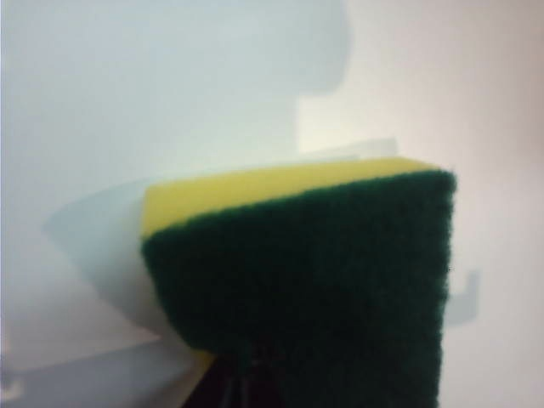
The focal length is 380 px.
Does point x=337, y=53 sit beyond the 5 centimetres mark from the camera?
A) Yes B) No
A
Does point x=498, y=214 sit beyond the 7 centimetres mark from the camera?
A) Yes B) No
A
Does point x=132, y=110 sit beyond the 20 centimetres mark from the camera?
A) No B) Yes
A
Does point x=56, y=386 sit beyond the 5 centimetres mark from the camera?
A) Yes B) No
A
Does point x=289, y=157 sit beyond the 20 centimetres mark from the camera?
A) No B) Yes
A
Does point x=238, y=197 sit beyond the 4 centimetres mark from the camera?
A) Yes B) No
A
